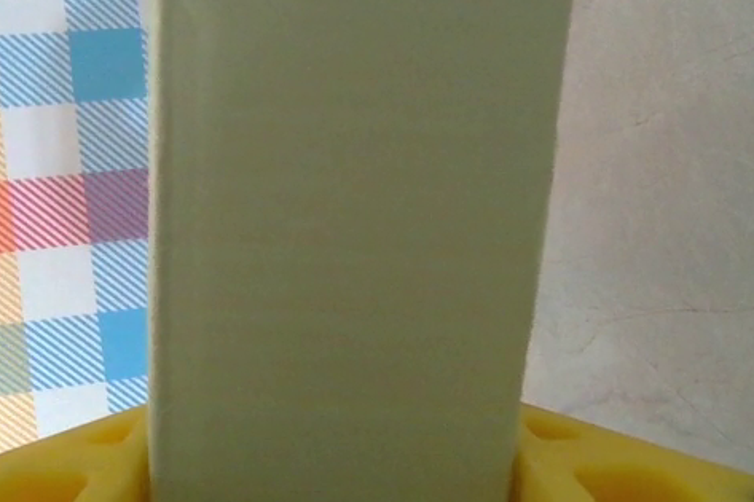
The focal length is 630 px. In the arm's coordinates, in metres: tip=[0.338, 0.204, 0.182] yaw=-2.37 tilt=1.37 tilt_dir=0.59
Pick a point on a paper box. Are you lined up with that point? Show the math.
Paper box: at (351, 227)
Going straight down, the gripper lands: right of the picture
Gap right in the picture: about 0.016 m (as if seen from straight overhead; perspective puts the point's pixel left of the landing spot)
Gap up in the picture: about 0.038 m
Picture right, in the arm's axes = (cos(yaw), sin(yaw)) = (cos(-2.37), sin(-2.37)) = (-0.717, -0.697)
Picture up, in the arm's axes = (-sin(yaw), cos(yaw)) = (0.697, -0.717)
Move = gap right * picture right + gap up * picture up = 0.016 * (-0.717, -0.697) + 0.038 * (0.697, -0.717) = (0.015, -0.038) m
Goal = tip + move = (0.338, 0.204) + (0.015, -0.038) = (0.353, 0.166) m
Distance to move = sqrt(0.015^2 + (-0.038)^2) = 0.041 m
Lined up (within 0.02 m)? 0.041 >= 0.02, so no
